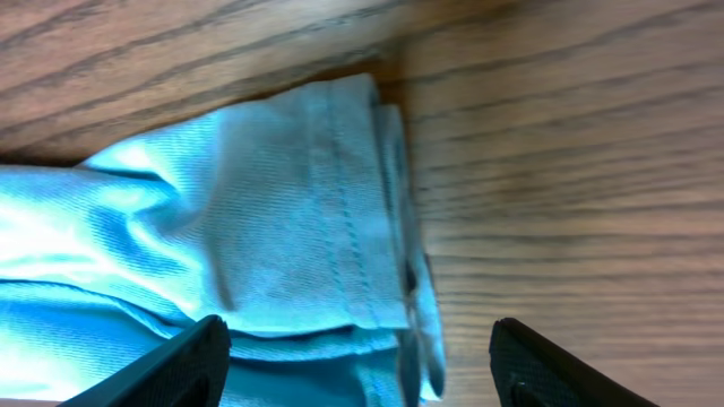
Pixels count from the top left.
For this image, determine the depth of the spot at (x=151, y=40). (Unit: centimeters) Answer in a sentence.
From the viewpoint of this photo, the spot at (x=151, y=40) is 9.6 cm away.
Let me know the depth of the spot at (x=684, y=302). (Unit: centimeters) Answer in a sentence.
In this image, the depth of the spot at (x=684, y=302) is roughly 12.7 cm.
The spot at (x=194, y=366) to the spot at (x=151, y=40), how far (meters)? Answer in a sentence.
From the spot at (x=194, y=366) to the spot at (x=151, y=40) it is 0.082 m.
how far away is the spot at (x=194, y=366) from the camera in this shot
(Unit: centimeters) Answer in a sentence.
The spot at (x=194, y=366) has a depth from the camera of 7.6 cm.
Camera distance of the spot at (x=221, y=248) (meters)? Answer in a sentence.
The estimated depth of the spot at (x=221, y=248) from the camera is 0.106 m.
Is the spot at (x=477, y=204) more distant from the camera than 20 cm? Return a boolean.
false
